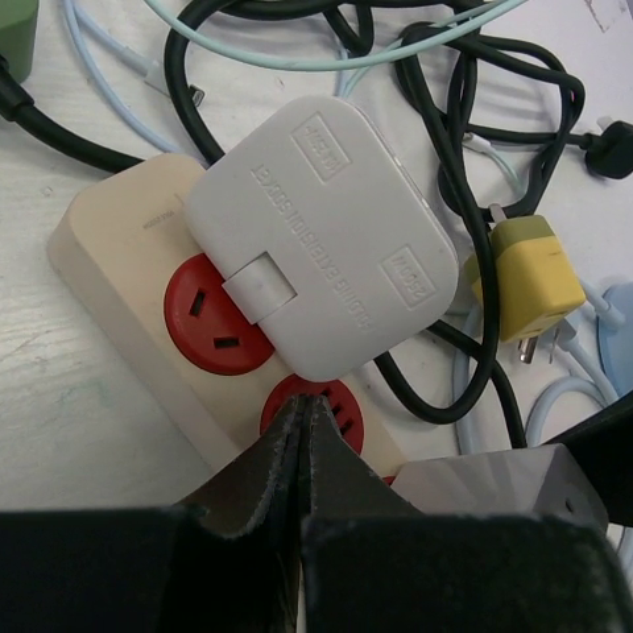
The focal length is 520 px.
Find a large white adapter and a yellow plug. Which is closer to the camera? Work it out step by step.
Large white adapter: at (321, 251), depth ≈ 13.0 cm
Yellow plug: at (525, 271), depth ≈ 21.4 cm
Comparison: 13.0 < 21.4
Closer: large white adapter
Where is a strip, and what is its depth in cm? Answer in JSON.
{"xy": [116, 251], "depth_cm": 13.5}
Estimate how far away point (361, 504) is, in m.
0.077
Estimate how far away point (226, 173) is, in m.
0.130
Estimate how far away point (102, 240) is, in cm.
13.4
